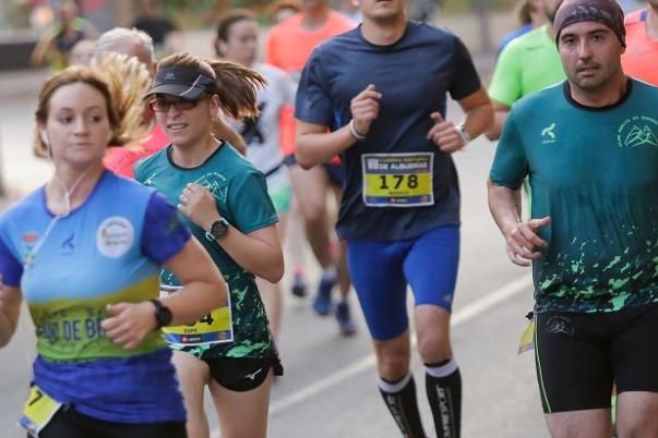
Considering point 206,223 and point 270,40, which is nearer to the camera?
point 206,223

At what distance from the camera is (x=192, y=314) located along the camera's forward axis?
34.2 feet

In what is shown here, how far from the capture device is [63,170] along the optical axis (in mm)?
10343

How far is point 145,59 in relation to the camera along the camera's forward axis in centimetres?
1438

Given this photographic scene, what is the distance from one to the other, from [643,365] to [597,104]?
802 millimetres

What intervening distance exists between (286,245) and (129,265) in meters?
18.3

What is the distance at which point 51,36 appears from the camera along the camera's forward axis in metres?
50.4

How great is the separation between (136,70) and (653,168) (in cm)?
166

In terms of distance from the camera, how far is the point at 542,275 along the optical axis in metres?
12.0

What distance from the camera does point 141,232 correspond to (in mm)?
10228

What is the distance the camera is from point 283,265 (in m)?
12.3

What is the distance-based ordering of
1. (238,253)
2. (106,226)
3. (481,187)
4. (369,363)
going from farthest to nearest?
(481,187) > (369,363) > (238,253) > (106,226)

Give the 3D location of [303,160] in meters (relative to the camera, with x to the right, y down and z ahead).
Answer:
(-0.10, -0.23, 15.27)

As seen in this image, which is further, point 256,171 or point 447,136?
point 447,136

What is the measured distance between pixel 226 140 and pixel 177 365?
1.66 metres

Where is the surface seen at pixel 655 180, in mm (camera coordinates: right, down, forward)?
(963, -114, 11701)

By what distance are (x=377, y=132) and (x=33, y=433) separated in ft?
16.1

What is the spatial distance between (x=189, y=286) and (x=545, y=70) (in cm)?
620

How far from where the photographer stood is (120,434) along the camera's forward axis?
33.7 feet

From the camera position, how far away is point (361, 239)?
1525cm

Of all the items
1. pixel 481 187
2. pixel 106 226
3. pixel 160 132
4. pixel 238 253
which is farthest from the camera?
pixel 481 187

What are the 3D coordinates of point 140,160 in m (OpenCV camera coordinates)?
(-0.62, -0.19, 13.07)

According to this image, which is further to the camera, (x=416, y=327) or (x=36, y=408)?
(x=416, y=327)
